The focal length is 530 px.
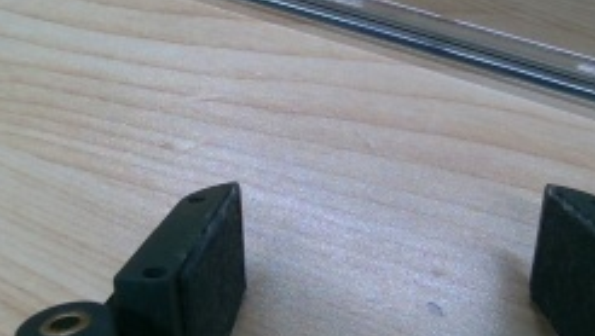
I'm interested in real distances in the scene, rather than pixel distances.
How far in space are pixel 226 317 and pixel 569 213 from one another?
5.6 centimetres

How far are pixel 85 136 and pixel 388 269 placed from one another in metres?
0.077

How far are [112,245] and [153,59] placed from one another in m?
0.052

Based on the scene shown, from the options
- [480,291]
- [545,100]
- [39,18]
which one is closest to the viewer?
[480,291]

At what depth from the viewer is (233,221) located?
8.6 centimetres

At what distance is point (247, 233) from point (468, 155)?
5.2cm

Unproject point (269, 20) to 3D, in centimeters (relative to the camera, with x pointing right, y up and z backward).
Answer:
(-0.7, 3.9, -14.5)

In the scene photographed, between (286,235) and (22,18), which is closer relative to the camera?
(286,235)

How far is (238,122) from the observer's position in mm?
128

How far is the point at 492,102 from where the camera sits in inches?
4.90

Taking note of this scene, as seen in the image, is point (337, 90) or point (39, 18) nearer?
point (337, 90)

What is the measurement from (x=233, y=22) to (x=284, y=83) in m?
0.026

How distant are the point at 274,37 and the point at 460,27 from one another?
1.92 inches

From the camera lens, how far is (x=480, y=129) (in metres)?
0.121

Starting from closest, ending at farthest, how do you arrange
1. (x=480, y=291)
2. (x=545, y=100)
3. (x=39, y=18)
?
(x=480, y=291), (x=545, y=100), (x=39, y=18)

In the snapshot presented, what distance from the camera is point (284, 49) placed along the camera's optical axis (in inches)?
5.48

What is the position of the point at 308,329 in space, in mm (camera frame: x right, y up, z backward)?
(2, -31, -99)

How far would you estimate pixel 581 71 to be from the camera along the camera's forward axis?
125 mm

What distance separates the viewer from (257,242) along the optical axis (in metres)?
0.110

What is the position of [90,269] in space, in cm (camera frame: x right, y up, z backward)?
(-4.2, -2.1, -11.0)

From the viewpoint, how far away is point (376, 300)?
101 millimetres

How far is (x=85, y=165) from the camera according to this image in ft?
0.407

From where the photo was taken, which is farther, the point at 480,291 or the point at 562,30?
the point at 562,30
